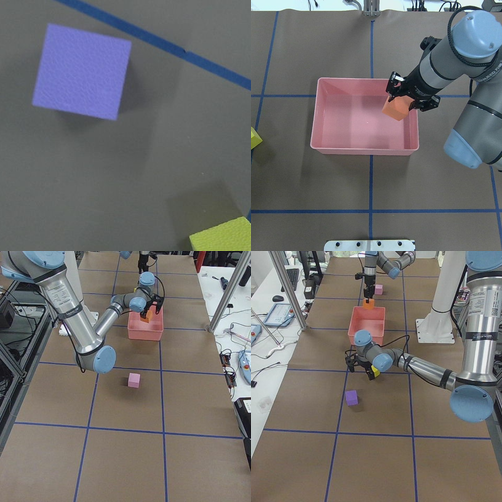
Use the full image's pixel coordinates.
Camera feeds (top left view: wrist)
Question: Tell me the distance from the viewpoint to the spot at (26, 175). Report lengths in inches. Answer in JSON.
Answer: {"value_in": 11.0}

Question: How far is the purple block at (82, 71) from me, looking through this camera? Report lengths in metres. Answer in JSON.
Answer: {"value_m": 0.210}

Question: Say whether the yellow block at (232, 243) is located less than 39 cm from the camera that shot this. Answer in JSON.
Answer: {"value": true}

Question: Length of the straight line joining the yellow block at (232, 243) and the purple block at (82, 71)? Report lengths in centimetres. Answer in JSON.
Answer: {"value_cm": 19.6}

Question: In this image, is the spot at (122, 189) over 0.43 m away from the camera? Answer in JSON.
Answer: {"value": false}

